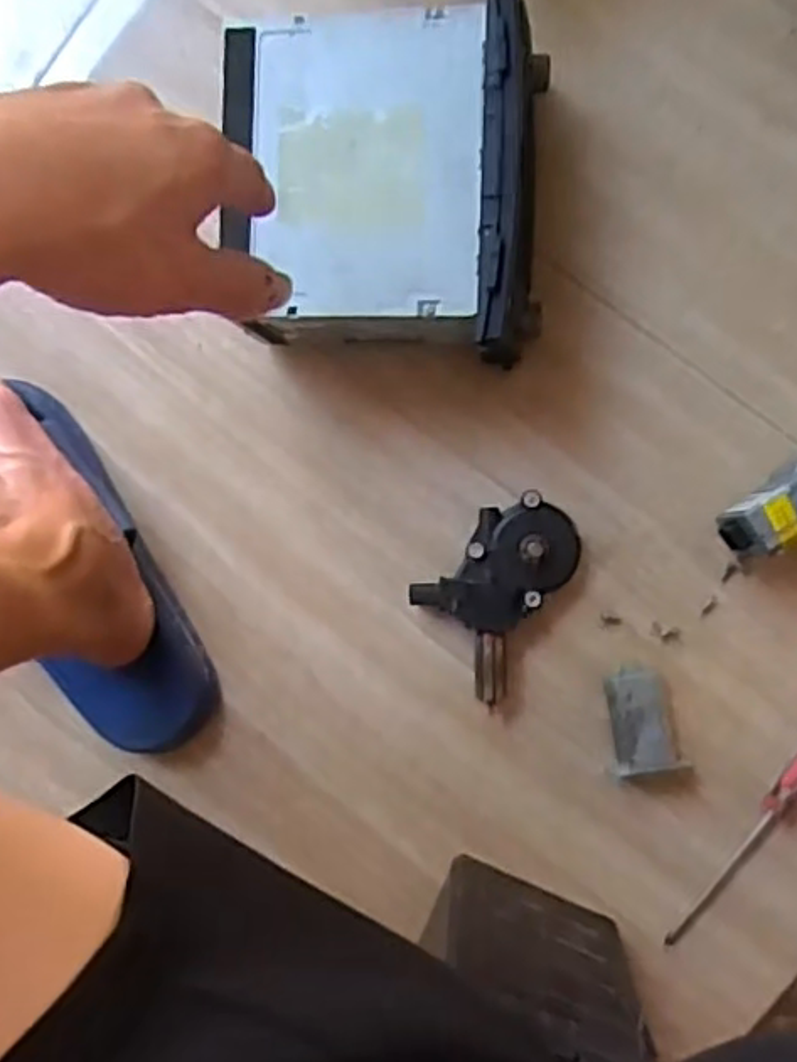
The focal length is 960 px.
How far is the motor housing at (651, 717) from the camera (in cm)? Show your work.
Opposite edges: (636, 667), (653, 778)
Real span ≈ 7.5 cm
Span in the image = √((653 - 636)² + (778 - 667)²) = 112 px
Depth = focal length × real span / span in the image = 960 × 7.5 / 112 = 64.3 cm
